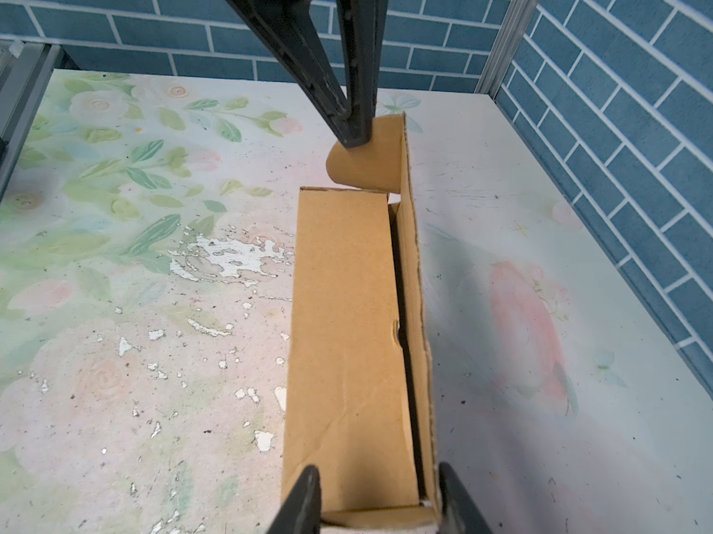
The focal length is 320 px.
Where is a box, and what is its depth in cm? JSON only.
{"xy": [360, 408], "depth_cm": 12.1}
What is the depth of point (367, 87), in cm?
12.7
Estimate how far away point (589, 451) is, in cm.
30.7
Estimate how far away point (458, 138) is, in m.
0.544
